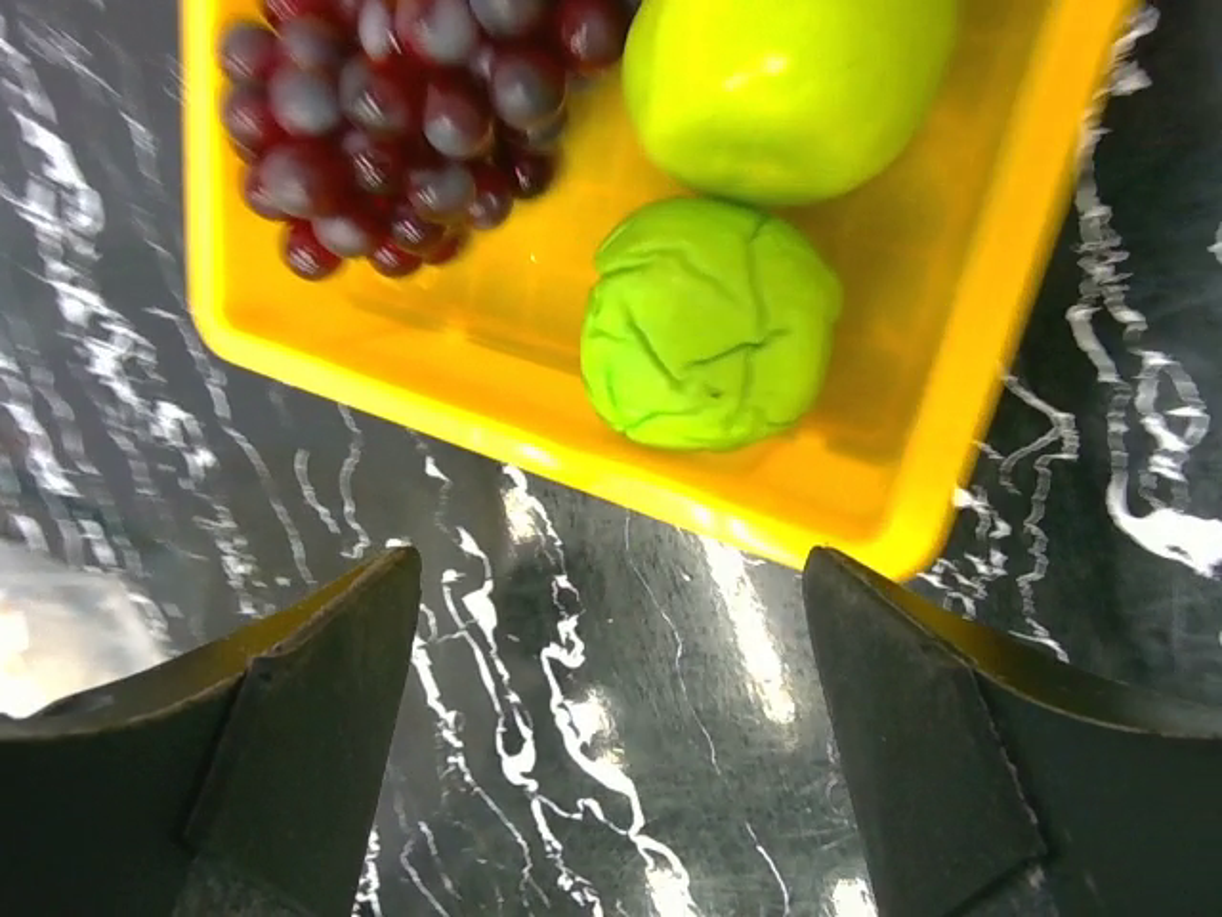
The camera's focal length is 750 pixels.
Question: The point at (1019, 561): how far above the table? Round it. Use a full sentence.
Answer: Relative to the table, the height of the point at (1019, 561) is 0 inches.

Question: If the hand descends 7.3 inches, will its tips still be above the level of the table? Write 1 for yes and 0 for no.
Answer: 0

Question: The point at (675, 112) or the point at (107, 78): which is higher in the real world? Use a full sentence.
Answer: Of the point at (675, 112) and the point at (107, 78), the point at (675, 112) is higher.

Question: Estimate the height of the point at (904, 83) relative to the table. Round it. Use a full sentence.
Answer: Measured up from the table, the point at (904, 83) is at 2 inches.

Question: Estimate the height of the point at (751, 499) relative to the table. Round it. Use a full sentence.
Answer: Relative to the table, the height of the point at (751, 499) is 2 inches.

